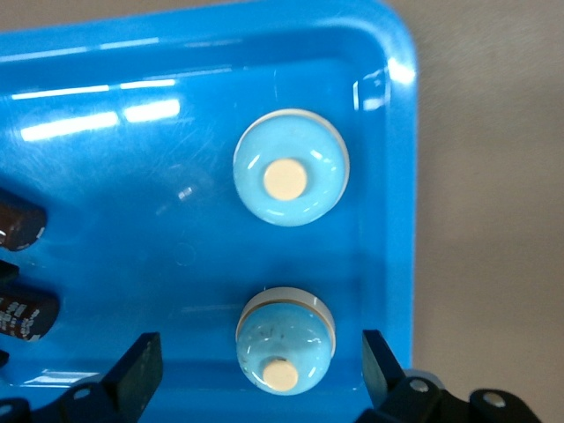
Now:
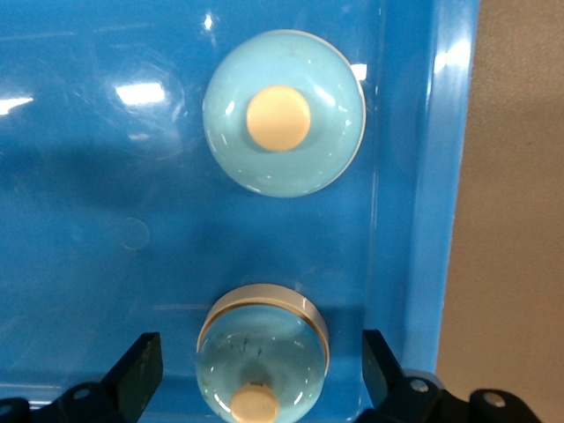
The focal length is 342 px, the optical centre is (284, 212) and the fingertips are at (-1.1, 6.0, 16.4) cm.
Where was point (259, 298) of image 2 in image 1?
[280, 298]
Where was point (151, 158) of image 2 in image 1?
[194, 199]
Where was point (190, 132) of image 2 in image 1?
[222, 179]
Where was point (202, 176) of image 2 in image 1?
[233, 210]
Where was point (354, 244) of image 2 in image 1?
[348, 253]
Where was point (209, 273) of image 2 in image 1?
[241, 280]
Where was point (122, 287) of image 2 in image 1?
[177, 294]
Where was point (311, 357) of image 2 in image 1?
[320, 340]
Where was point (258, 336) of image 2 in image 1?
[280, 325]
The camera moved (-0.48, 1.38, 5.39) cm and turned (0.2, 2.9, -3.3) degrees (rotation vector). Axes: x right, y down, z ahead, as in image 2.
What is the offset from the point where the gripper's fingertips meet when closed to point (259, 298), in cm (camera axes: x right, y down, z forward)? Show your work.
In image 1: (280, 298)
Lens distortion: small
With the camera's turn undone = (280, 298) rotated by (-0.2, -2.9, 3.3) degrees = (258, 299)
Shift in x = 258 - 259 = -1 px, too small to triangulate
Depth ≈ 15.7 cm
Right of the camera = (x - centre x) · depth / focal length = (259 - 284) · 15.7 / 342 = -1.1 cm
Down from the camera = (y - centre y) · depth / focal length = (298 - 212) · 15.7 / 342 = 3.9 cm
From the fingertips = (right, down, depth) - fingertips = (-1.1, 3.9, 15.7) - (-1.1, 6.0, 16.4) = (0.0, -2.1, -0.7) cm
Is that point where the fingertips would close? no
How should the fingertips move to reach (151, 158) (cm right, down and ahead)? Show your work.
In image 1: (194, 199)
Lens distortion: small
With the camera's turn undone = (194, 199) rotated by (-0.2, -2.9, 3.3) degrees = (176, 194)
Shift in y = 194 - 158 = 36 px
Pixels from centre = 194 - 212 = -18 px
Depth = (focal length · move down - pixels from centre · move ahead) / shift = (342 · 1.38 - (-18) · 5.39) / 36 = (471.96 - (-97.02)) / 36 = 568.98 / 36 = 15.8 cm
Right of the camera = (x - centre x) · depth / focal length = (151 - 284) · 15.8 / 342 = -6.1 cm
Down from the camera = (y - centre y) · depth / focal length = (158 - 212) · 15.8 / 342 = -2.5 cm
From the fingertips = (right, down, depth) - fingertips = (-6.1, -2.5, 15.8) - (-1.1, 6.0, 16.4) = (-5.0, -8.5, -0.6) cm
Is that point where the fingertips would close? no
